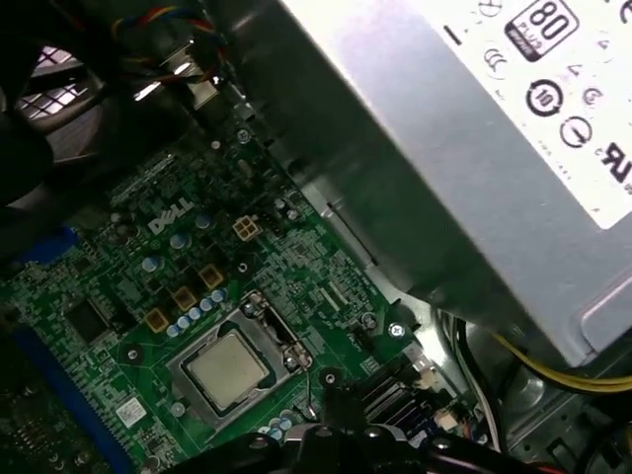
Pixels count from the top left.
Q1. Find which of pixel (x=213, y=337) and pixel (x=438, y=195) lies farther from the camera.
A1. Pixel (x=213, y=337)

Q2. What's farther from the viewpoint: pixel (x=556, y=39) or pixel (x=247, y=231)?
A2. Pixel (x=247, y=231)

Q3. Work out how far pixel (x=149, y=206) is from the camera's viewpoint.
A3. 0.211 m

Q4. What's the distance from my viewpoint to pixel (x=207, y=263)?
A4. 0.209 m

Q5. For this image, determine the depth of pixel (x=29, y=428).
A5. 0.170 m

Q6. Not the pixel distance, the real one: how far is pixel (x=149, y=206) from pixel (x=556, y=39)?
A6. 0.195 m

